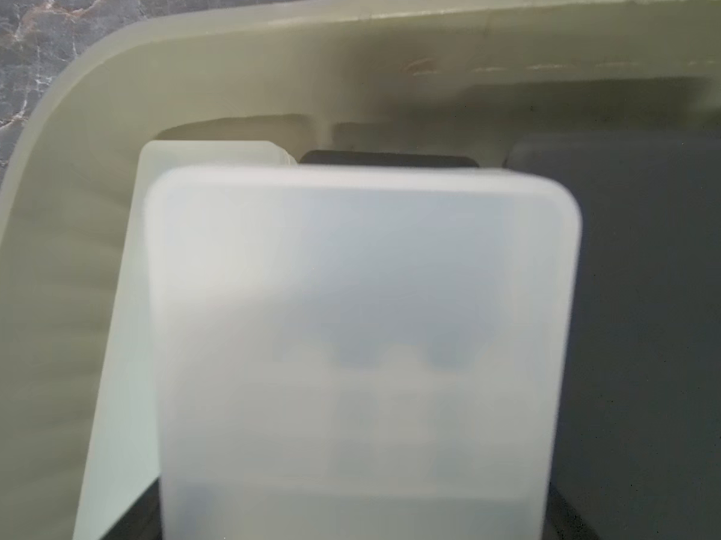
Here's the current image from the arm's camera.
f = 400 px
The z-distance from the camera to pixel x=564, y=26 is 103mm.
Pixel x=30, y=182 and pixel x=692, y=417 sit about 184mm from each other.
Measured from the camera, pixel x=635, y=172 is 104mm away.
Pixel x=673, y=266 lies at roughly 100mm from the camera.
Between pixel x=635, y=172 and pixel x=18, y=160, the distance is 172mm.
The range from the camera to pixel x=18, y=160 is 116mm.
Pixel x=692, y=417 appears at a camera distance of 95mm.
